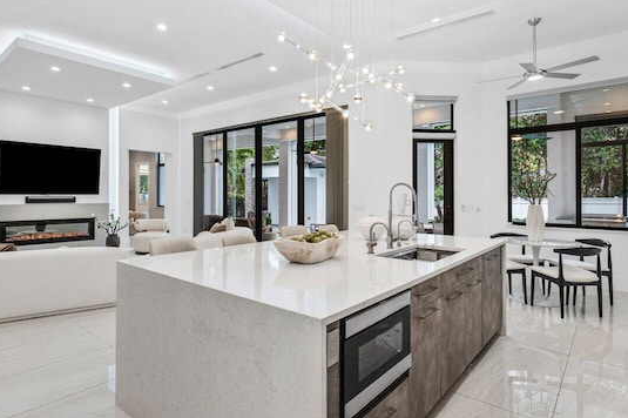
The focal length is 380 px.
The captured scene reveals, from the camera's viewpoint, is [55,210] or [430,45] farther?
[55,210]

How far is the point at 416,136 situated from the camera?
6110mm

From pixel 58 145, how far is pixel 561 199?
867 cm

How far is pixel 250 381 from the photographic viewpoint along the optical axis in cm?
139

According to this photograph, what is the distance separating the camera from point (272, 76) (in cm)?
663

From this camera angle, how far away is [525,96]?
581cm

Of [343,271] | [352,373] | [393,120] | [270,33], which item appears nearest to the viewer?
[352,373]

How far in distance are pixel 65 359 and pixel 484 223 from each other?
18.5 ft

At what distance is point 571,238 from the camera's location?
18.1 feet

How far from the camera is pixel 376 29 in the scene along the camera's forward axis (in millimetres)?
4744

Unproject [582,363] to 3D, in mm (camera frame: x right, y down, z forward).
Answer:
(1964, 1133, 2898)

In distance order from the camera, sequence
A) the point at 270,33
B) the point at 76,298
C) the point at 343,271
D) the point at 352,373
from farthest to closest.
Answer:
the point at 270,33 > the point at 76,298 > the point at 343,271 > the point at 352,373

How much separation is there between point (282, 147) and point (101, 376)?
5.66m

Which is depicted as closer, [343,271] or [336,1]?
[343,271]

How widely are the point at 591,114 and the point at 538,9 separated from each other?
1891mm

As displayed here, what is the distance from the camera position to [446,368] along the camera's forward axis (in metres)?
2.20

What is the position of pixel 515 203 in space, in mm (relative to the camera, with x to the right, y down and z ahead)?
(3057, -79, 5962)

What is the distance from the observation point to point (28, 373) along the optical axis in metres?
2.49

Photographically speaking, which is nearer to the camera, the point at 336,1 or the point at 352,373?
the point at 352,373

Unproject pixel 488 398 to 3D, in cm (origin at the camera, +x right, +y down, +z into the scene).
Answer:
(105, 115, 236)

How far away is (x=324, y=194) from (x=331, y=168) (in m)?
0.64

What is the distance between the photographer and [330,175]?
6.42m

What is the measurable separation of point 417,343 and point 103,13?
15.6 ft
